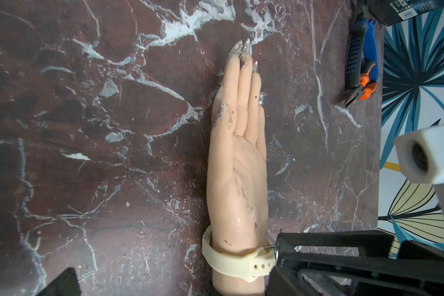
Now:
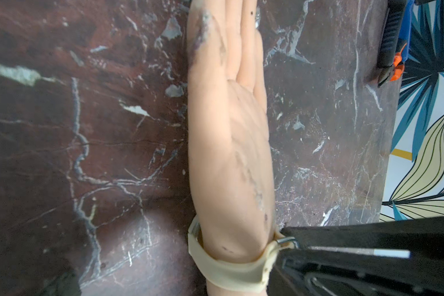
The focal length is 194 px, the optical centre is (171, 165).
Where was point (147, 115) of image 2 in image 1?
[88, 159]
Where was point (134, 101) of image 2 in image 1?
[75, 149]
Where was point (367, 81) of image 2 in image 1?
[335, 102]
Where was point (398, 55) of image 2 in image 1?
[365, 76]
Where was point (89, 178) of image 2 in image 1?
[34, 215]
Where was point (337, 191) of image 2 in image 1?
[314, 209]
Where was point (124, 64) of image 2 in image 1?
[64, 122]
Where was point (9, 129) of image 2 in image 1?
out of view
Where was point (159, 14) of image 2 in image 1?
[96, 79]
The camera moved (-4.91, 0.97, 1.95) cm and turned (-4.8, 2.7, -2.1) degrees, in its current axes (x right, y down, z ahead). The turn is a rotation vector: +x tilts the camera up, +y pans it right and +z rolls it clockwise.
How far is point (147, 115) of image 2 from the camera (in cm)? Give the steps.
In image 1: (88, 159)
Lens distortion: small
With the camera's turn undone = (88, 159) rotated by (4.8, -2.7, 2.1) degrees = (77, 139)
Disparity in x = 77 − 147 = -70 px
Pixels from centre = 77 − 171 = -94 px
Depth = (focal length × move right − pixels from centre × move ahead) / disparity = (194 × (-4.91) − (-94) × 1.95) / (-70) = (-952.54 − (-183.3)) / (-70) = -769.24 / (-70) = 11.0 cm
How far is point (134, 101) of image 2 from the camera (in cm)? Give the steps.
In image 1: (75, 149)
Lens distortion: small
With the camera's turn undone = (75, 149) rotated by (4.8, -2.7, 2.1) degrees = (63, 128)
Disparity in x = 63 − 134 = -71 px
Pixels from centre = 63 − 171 = -108 px
Depth = (focal length × move right − pixels from centre × move ahead) / disparity = (194 × (-4.91) − (-108) × 1.95) / (-71) = (-952.54 − (-210.6)) / (-71) = -741.94 / (-71) = 10.4 cm
